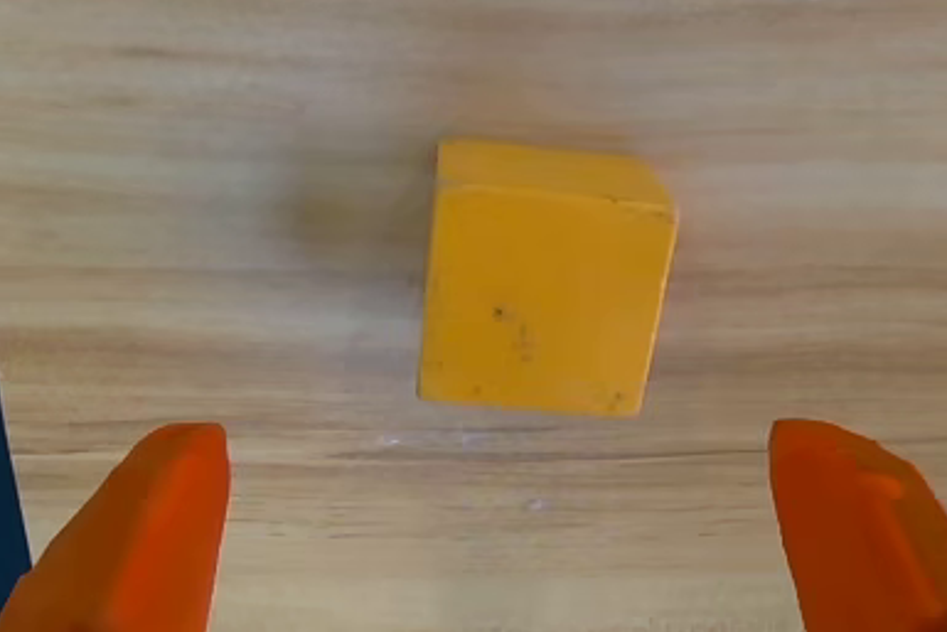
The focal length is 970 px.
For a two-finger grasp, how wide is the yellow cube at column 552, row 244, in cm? 4.0
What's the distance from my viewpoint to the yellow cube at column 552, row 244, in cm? 16.0
